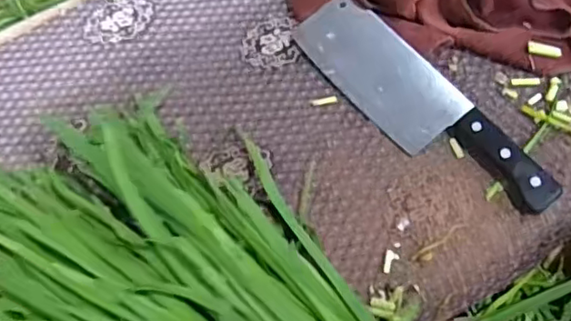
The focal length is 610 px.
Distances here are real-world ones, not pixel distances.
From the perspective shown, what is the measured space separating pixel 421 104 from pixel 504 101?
0.07 m

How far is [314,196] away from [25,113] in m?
0.27

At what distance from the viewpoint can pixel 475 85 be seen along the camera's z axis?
489 millimetres

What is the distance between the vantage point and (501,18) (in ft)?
1.56

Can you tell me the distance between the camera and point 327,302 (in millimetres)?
390

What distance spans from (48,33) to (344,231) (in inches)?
13.98

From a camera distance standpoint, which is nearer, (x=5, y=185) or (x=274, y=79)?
(x=5, y=185)

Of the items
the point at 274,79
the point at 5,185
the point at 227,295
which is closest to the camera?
the point at 227,295

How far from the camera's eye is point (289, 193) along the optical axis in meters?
0.47

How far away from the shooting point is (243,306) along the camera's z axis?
344 mm

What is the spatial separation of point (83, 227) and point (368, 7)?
0.969ft

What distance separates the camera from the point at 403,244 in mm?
436

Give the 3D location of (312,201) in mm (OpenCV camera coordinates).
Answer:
(24, 31, 469)

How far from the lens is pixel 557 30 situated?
47.2 centimetres

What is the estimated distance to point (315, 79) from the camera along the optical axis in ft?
1.72

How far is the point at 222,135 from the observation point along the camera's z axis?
1.691ft

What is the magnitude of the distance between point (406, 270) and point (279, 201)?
107 millimetres

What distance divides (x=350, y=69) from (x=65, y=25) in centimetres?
28.4

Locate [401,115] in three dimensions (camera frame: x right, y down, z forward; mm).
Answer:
(97, -37, 485)

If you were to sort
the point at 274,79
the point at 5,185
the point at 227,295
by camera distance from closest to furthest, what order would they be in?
the point at 227,295
the point at 5,185
the point at 274,79

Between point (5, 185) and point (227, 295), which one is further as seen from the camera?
point (5, 185)

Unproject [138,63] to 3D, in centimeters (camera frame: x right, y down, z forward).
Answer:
(-12.6, -8.8, 57.3)
